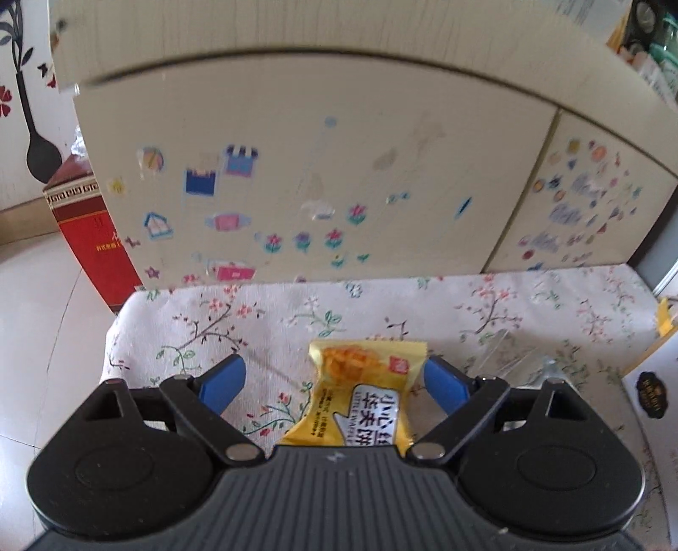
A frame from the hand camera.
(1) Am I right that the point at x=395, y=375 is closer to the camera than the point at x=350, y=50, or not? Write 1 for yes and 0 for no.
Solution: 0
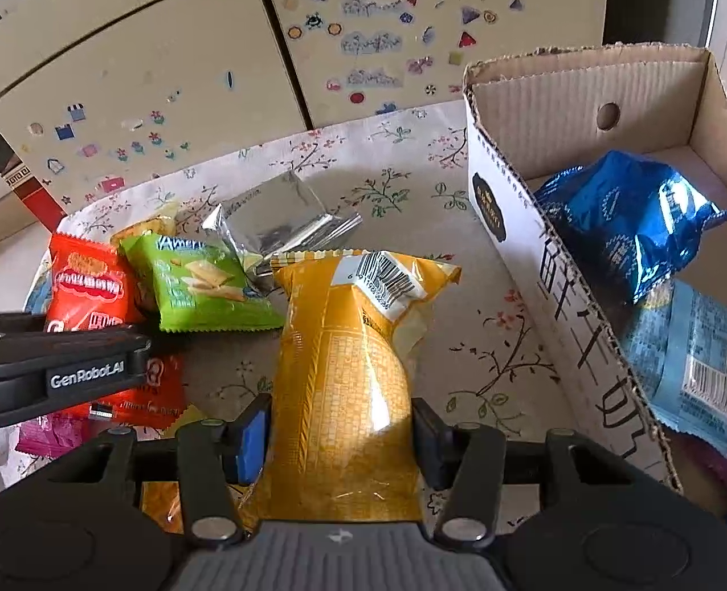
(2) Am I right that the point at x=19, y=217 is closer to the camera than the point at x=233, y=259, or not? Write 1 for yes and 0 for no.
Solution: 0
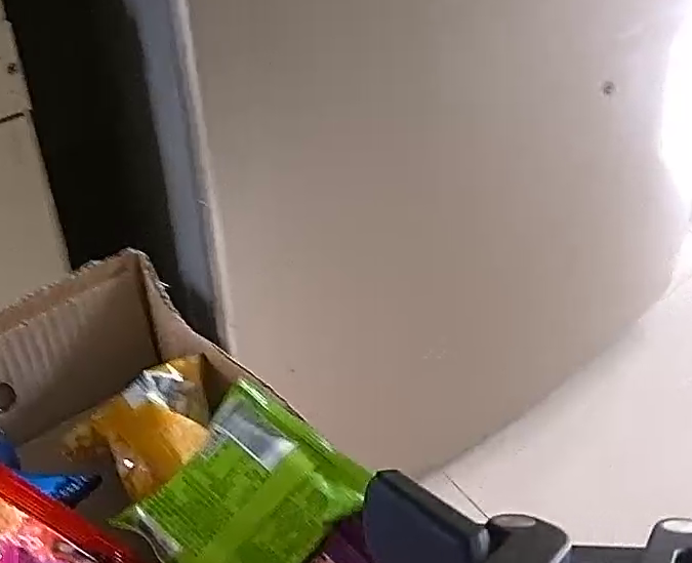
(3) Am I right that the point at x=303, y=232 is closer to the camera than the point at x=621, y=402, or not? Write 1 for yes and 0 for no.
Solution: 1
